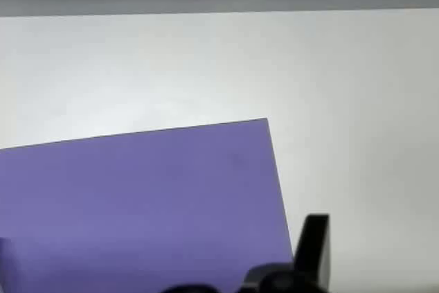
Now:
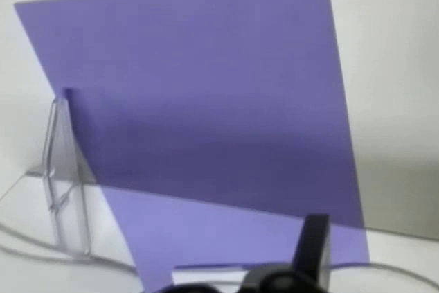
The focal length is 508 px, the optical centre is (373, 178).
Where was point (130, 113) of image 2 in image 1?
[63, 260]
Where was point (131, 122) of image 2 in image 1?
[64, 269]
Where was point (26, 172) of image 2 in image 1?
out of view
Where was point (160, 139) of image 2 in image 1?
[94, 285]
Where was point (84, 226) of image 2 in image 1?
out of view
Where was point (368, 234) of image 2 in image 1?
out of view
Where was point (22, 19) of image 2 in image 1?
out of view
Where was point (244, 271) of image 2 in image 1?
out of view
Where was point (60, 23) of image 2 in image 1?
out of view
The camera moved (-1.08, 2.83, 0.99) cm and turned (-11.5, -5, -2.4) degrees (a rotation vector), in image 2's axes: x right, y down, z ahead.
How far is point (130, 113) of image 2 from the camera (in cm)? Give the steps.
Same point in image 1: (63, 260)
Lens distortion: small
Corrected for the turn = (63, 260) rotated by (11.5, 5, 2.4) degrees = (123, 144)
Shift in y = 144 - 113 = 31 px
Pixels from centre = 144 - 178 = -34 px
Depth = (focal length · move down - pixels from centre · move ahead) / shift = (508 · 2.83 - (-34) · 0.99) / 31 = (1437.64 - (-33.66)) / 31 = 1471.3 / 31 = 47.5 cm
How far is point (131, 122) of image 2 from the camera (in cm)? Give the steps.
Same point in image 1: (64, 269)
Lens distortion: small
Corrected for the turn = (64, 269) rotated by (11.5, 5, 2.4) degrees = (124, 153)
Shift in y = 153 - 122 = 31 px
Pixels from centre = 153 - 178 = -25 px
Depth = (focal length · move down - pixels from centre · move ahead) / shift = (508 · 2.83 - (-25) · 0.99) / 31 = (1437.64 - (-24.75)) / 31 = 1462.39 / 31 = 47.2 cm
